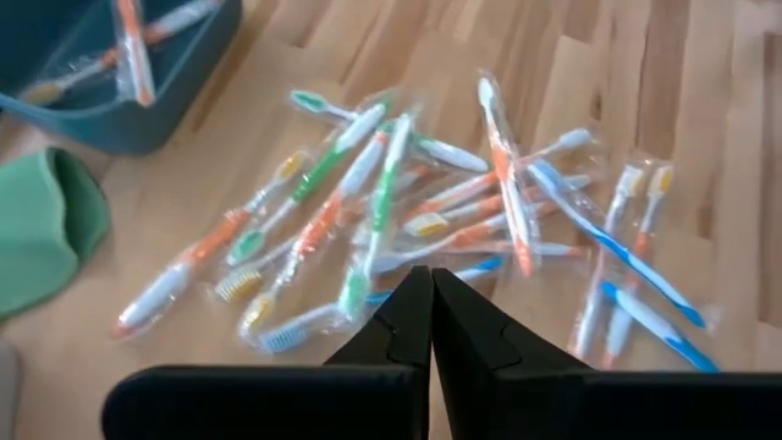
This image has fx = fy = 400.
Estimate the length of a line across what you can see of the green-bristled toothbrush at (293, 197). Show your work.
Physical span ≈ 19.5 cm
Endpoints: (229, 265), (392, 94)
Span in the image = sqrt((392 - 229)^2 + (265 - 94)^2) = 236 px
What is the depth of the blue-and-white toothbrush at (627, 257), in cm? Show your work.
Physical span ≈ 18.6 cm
Endpoints: (532, 162), (695, 325)
Span in the image = sqrt((695 - 532)^2 + (325 - 162)^2) = 231 px
Depth = focal length * physical span / span in the image = 400 * 18.6 / 231 = 32.2 cm
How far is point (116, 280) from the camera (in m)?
0.28
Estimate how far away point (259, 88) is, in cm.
33.7
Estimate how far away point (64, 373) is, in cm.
25.3
